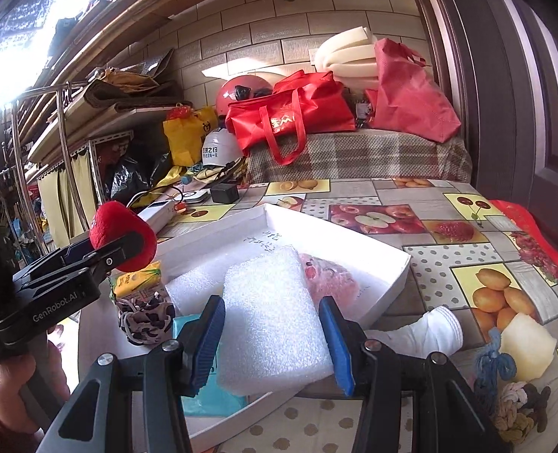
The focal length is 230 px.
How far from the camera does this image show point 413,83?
507mm

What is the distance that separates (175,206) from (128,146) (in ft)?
2.551

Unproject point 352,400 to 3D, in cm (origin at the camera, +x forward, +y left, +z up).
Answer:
(12.2, -5.3, -11.9)

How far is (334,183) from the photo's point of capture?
55.2 centimetres

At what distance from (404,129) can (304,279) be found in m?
0.649

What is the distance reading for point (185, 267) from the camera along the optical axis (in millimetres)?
299

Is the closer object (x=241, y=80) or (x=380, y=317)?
(x=380, y=317)

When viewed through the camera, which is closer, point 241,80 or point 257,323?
point 257,323

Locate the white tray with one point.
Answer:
(395, 276)

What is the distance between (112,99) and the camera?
610 mm

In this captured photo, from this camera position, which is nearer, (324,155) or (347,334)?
(347,334)

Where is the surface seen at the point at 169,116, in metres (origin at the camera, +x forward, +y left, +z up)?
(0.795, 0.436, 0.455)

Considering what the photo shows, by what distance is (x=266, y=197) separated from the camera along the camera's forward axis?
546mm

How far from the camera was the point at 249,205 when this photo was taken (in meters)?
0.508

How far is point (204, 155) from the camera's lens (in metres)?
0.875

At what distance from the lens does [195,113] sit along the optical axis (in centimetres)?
88.8

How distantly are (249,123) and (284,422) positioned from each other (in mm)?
743

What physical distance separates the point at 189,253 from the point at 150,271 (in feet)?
0.256
